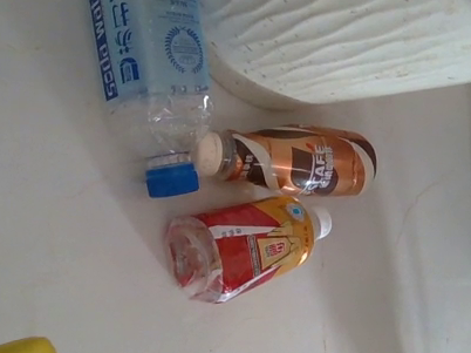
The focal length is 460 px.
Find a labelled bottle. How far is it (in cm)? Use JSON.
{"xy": [227, 251], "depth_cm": 28.8}
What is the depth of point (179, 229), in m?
0.306
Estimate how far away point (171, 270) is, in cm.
32.4
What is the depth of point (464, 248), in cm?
64.4
